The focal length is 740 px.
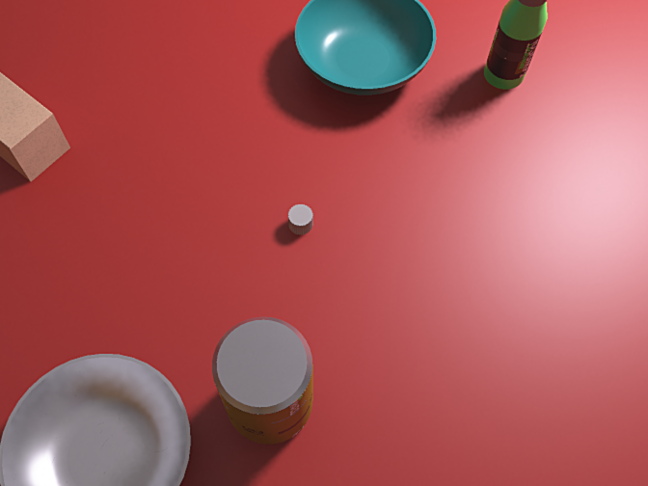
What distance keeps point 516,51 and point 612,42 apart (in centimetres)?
15.1

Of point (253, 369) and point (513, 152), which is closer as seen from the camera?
point (253, 369)

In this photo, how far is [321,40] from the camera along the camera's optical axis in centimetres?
80.6

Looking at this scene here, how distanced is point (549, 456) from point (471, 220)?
226 mm

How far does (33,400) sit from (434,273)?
0.369 m

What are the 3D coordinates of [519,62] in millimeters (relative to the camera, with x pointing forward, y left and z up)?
(753, -196, 181)

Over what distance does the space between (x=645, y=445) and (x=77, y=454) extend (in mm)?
471

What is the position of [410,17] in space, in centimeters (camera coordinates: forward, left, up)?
(80.2, -9.3, 24.3)

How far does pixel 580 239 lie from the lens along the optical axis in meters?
0.711

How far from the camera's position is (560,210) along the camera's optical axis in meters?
0.725

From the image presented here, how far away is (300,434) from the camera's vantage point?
623 mm

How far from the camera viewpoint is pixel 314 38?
800 millimetres

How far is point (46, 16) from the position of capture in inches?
32.75

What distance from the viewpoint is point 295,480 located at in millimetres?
606

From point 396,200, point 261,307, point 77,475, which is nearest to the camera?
point 77,475

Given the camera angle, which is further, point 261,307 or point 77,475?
point 261,307

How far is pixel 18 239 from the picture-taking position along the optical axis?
702mm

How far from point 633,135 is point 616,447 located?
0.320 meters

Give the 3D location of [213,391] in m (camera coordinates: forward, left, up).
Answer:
(0.638, 0.096, -0.129)

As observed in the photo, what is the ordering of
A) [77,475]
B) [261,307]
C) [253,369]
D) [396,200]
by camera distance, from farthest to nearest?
[396,200]
[261,307]
[77,475]
[253,369]

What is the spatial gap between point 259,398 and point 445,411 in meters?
0.188

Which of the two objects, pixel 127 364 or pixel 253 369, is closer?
pixel 253 369

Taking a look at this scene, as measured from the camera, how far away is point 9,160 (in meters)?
0.727
